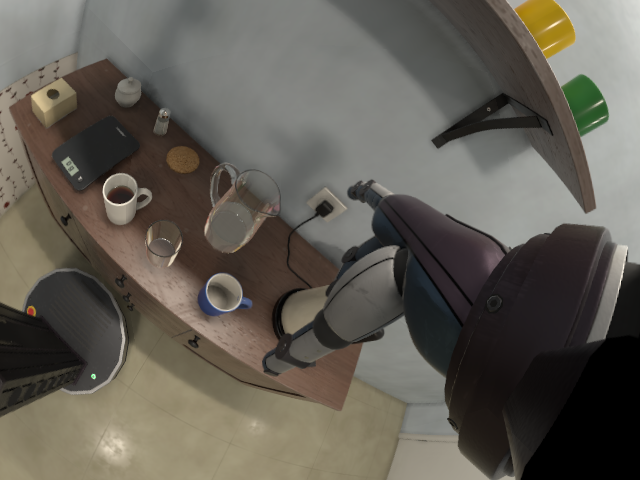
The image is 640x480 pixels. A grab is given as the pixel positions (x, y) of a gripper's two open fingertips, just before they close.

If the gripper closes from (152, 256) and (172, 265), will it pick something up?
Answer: No

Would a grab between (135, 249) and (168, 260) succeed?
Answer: No

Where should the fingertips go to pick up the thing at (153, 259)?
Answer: [[142, 251], [175, 265]]

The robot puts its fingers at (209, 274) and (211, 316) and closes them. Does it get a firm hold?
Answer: Yes

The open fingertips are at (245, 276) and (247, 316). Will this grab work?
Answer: No

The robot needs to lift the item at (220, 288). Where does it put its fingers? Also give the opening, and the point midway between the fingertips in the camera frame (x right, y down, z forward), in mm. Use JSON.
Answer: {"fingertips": [[201, 284], [223, 316]], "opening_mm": 90, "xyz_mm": [-248, 139, 523]}

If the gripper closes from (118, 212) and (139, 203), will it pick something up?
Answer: No

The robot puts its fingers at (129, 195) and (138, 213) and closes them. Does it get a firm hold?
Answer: Yes

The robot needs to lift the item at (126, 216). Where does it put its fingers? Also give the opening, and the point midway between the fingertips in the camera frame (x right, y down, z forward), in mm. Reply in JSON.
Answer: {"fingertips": [[129, 192], [136, 218]], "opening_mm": 67, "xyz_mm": [-396, -74, 416]}

